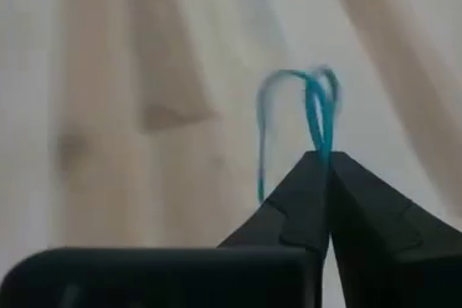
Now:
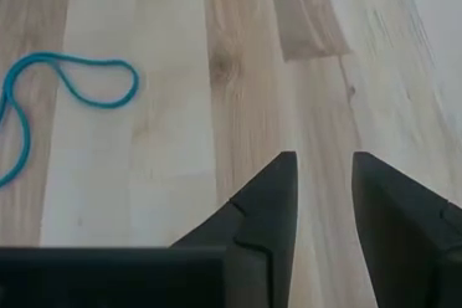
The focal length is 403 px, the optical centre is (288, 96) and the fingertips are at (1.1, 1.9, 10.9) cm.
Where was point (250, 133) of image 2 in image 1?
[101, 221]
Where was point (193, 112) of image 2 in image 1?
[34, 204]
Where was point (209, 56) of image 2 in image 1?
[52, 140]
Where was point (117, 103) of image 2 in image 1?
out of view
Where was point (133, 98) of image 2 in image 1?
out of view
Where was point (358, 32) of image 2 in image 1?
[228, 93]
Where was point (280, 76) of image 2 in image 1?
[136, 152]
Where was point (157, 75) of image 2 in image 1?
out of view
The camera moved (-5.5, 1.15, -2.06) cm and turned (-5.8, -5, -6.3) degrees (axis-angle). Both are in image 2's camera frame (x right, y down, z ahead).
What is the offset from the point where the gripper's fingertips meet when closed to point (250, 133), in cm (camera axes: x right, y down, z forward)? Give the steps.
In image 1: (101, 221)
Lens distortion: small
With the camera's turn undone = (101, 221) rotated by (5.8, 5, 6.3) degrees = (136, 156)
Parallax in x = 136 - 250 = -114 px
Pixels from centre = 136 - 288 = -152 px
Depth = (focal length · move right - pixels from centre · move ahead) / parallax = (403 · (-5.5) - (-152) · (-2.06)) / (-114) = (-2216.5 - 313.12) / (-114) = -2529.62 / (-114) = 22.2 cm
Right of the camera = (x - centre x) · depth / focal length = (250 - 288) · 22.2 / 403 = -2.1 cm
Down from the camera = (y - centre y) · depth / focal length = (133 - 96) · 22.2 / 403 = 2.0 cm
Offset = (right, down, depth) - fingertips = (-2.1, 2.0, 22.2) - (1.1, 1.9, 10.9) = (-3.2, 0.1, 11.3) cm
Between the fingers? no
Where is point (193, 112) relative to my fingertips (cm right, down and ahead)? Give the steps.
In image 1: (34, 204)
Lens distortion: small
With the camera's turn undone = (34, 204) rotated by (5.8, 5, 6.3) degrees = (77, 133)
Parallax in x = 77 - 193 = -116 px
Pixels from centre = 77 - 288 = -211 px
Depth = (focal length · move right - pixels from centre · move ahead) / parallax = (403 · (-5.5) - (-211) · (-2.06)) / (-116) = (-2216.5 - 434.66) / (-116) = -2651.16 / (-116) = 22.9 cm
Right of the camera = (x - centre x) · depth / focal length = (193 - 288) · 22.9 / 403 = -5.4 cm
Down from the camera = (y - centre y) · depth / focal length = (112 - 96) · 22.9 / 403 = 0.9 cm
Offset = (right, down, depth) - fingertips = (-5.4, 0.9, 22.9) - (1.1, 1.9, 10.9) = (-6.5, -1.0, 12.0) cm
Between the fingers? no
